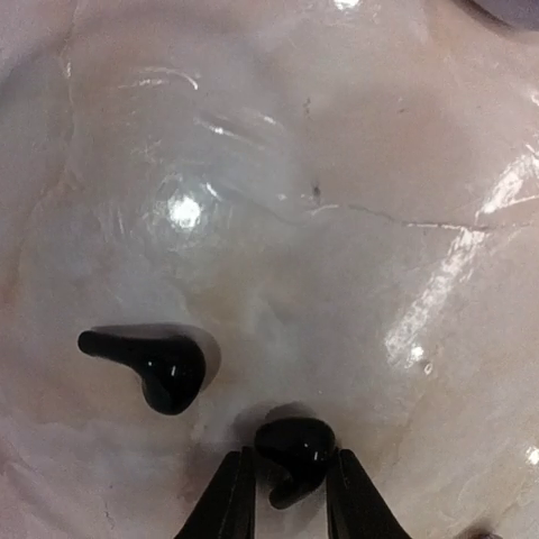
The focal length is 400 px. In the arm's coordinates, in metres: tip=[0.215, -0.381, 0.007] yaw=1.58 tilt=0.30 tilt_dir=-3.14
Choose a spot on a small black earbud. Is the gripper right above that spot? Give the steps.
Small black earbud: at (299, 444)
Spot straight below the gripper: (289, 466)
Offset right in the picture ~ 0.002 m
Offset up in the picture ~ 0.011 m
Picture right, in the arm's axes = (cos(yaw), sin(yaw)) = (cos(1.58), sin(1.58)) = (-0.009, 1.000)
Picture up, in the arm's axes = (-sin(yaw), cos(yaw)) = (-1.000, -0.009)
Move = offset right * picture right + offset up * picture up = 0.002 * (-0.009, 1.000) + 0.011 * (-1.000, -0.009) = (-0.011, 0.002) m
Target = tip + move = (0.215, -0.381) + (-0.011, 0.002) = (0.204, -0.379) m
Distance to move = sqrt((-0.011)**2 + 0.002**2) = 0.011 m
Lined up (within 0.02 m)? 0.011 < 0.02, so yes
